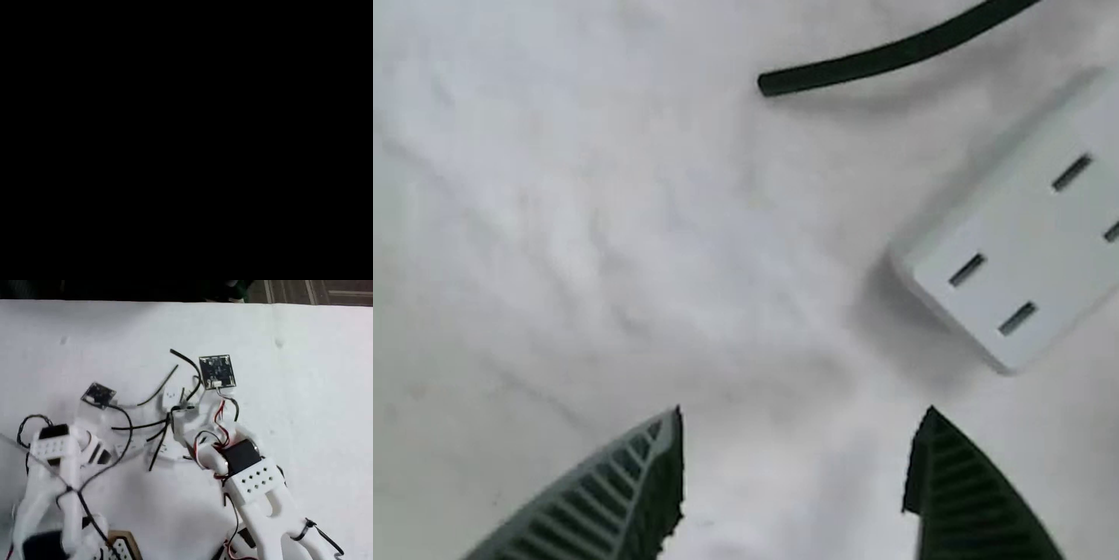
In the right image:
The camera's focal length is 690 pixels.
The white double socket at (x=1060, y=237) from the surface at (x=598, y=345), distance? I'd say 87mm.
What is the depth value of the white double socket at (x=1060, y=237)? Close to 124mm.
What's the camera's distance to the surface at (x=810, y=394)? Roughly 138mm.
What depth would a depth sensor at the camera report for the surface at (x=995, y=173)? I'd say 125mm.
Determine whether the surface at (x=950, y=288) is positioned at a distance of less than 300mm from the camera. yes
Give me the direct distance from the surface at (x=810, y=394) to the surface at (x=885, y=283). It comes to 26mm.
